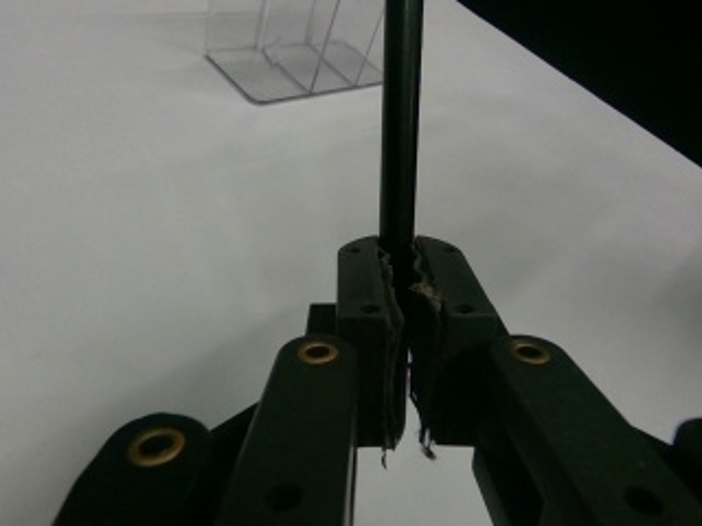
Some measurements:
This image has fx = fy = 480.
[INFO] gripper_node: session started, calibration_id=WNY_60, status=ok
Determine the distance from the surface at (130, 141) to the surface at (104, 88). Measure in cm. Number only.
4.3
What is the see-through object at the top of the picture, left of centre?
A clear plastic divided container
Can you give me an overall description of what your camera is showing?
My dark gripper jaws, with brass-coloured rings at their joints, are closed around a thin black rod that extends up out of the frame. Behind it is a plain white or pale grey surface with a clear plastic container near the top. The upper right corner is black.
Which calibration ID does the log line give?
WNY_60
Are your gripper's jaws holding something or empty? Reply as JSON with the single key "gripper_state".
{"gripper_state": "holding something"}
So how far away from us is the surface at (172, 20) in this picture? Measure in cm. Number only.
31.2
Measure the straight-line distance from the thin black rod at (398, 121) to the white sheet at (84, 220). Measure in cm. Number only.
15.5
